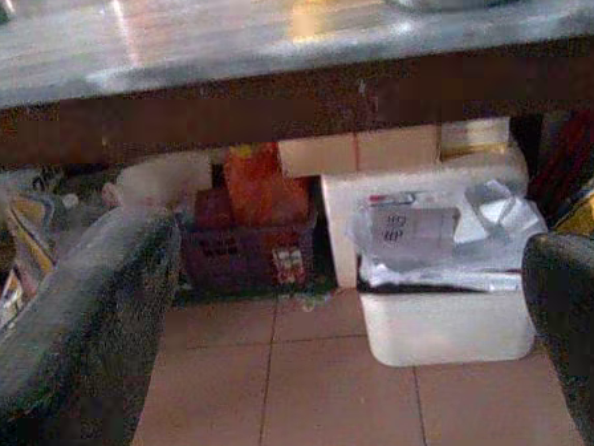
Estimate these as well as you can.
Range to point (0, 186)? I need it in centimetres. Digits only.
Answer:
108.7
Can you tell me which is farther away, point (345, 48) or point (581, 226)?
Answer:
point (581, 226)
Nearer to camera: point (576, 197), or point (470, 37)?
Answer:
point (470, 37)
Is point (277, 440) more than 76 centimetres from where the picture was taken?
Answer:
yes
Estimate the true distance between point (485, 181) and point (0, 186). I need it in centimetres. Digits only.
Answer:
95.0
